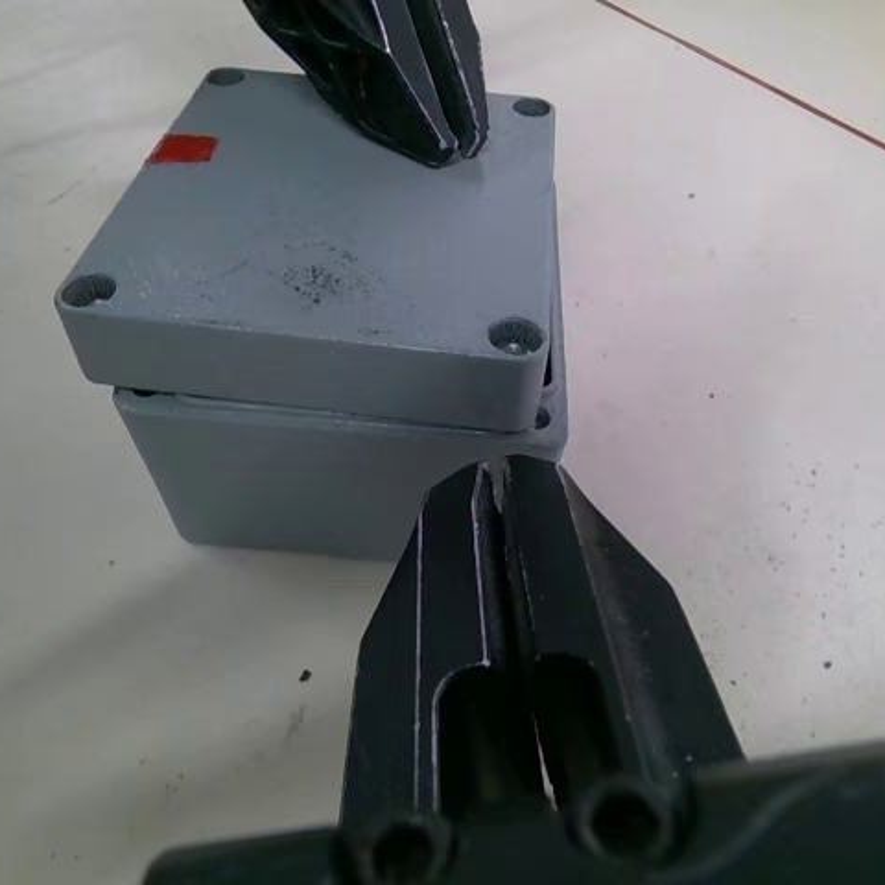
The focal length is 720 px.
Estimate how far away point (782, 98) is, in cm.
28.0
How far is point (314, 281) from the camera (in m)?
0.102
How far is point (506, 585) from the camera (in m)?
0.078
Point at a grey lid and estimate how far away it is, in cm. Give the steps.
Location: (308, 268)
Endpoints: (110, 217), (555, 270)
Span in pixels = sqrt((555 - 110)^2 + (270 - 217)^2) = 448 px
Physical span: about 6.8 cm
Distance = focal length * physical span / span in pixels = 720 * 6.8 / 448 = 10.9 cm
